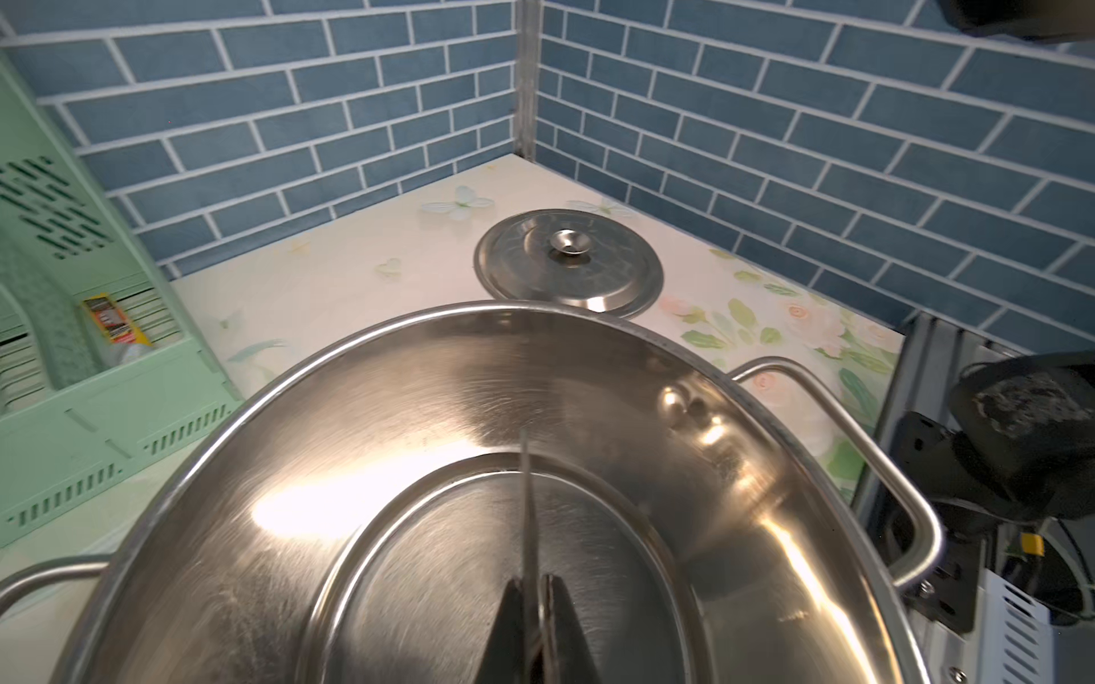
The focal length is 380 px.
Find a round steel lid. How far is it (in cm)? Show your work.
Position in the image: (572, 257)
Opposite edges: (478, 245), (662, 273)
Apparent size = √((662 - 478)² + (273 - 245)²) = 186 px
Real size ≈ 25.7 cm
Depth = focal length × real size / apparent size = 380 × 25.7 / 186 = 52.5 cm
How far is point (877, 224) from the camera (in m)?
0.494
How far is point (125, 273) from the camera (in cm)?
42.8
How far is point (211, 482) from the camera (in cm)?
14.9
